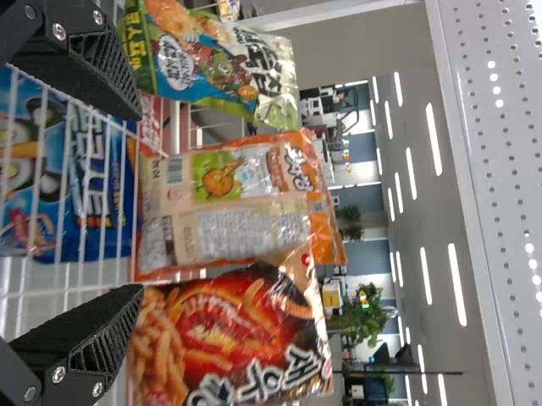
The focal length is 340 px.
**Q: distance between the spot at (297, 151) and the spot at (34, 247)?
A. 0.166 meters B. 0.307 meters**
B. 0.307 meters

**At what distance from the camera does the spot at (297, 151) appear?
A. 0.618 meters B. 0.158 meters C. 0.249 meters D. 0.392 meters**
D. 0.392 meters

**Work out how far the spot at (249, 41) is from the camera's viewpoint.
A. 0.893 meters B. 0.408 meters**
B. 0.408 meters

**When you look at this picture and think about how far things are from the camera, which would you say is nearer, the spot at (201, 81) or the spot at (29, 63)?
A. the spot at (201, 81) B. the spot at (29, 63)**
B. the spot at (29, 63)

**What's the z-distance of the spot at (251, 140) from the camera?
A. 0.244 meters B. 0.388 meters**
B. 0.388 meters

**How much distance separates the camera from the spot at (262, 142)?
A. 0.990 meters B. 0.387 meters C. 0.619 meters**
B. 0.387 meters

